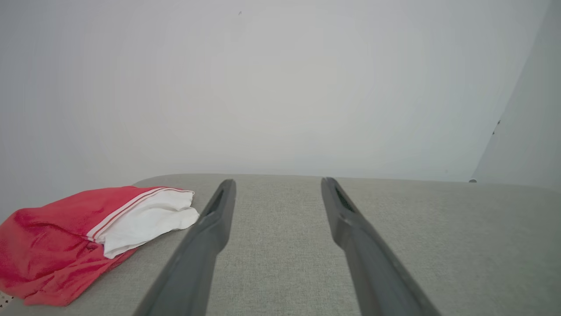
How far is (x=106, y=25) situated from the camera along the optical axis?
46.9cm

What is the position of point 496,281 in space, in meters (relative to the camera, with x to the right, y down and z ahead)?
(0.265, 0.159, 0.245)

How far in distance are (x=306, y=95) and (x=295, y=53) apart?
10.8 centimetres

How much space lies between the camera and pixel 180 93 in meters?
0.542

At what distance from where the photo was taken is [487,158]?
2.302ft

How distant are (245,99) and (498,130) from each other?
31.48 inches

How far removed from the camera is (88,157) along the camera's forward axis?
0.589m

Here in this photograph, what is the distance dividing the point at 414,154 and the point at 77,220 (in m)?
0.809

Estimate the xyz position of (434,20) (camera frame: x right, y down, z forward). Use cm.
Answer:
(38.7, -32.7, 52.0)

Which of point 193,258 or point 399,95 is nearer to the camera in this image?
point 193,258

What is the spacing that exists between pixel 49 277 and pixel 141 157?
0.423 m

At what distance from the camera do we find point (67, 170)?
1.967 feet

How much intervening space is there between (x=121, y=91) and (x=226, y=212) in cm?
60.6

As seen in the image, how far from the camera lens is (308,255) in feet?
0.930

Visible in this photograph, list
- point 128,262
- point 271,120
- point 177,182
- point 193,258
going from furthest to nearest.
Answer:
point 271,120 > point 177,182 > point 128,262 > point 193,258

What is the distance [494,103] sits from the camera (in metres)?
0.621

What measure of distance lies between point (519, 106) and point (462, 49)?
0.299 meters

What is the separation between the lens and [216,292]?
241mm

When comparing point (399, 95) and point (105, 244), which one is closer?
point (105, 244)

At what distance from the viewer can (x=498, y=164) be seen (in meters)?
0.710

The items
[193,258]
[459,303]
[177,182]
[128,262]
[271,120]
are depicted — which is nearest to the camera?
[193,258]

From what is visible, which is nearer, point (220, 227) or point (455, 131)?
point (220, 227)

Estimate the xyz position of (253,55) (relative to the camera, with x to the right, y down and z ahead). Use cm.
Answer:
(-6.4, -23.4, 52.1)
